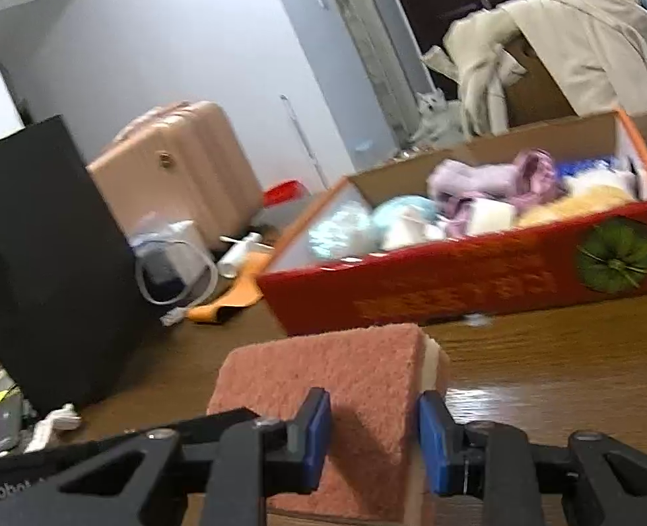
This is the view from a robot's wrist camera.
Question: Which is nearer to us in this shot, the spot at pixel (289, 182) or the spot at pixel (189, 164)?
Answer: the spot at pixel (189, 164)

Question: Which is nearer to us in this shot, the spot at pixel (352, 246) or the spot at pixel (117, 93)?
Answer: the spot at pixel (352, 246)

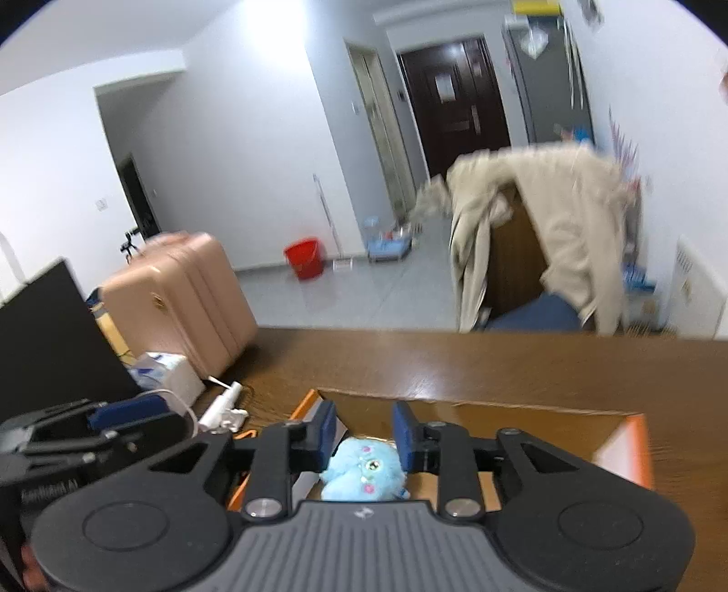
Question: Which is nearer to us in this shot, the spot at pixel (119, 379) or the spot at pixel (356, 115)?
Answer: the spot at pixel (119, 379)

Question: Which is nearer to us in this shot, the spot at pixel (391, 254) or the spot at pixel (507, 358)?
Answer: the spot at pixel (507, 358)

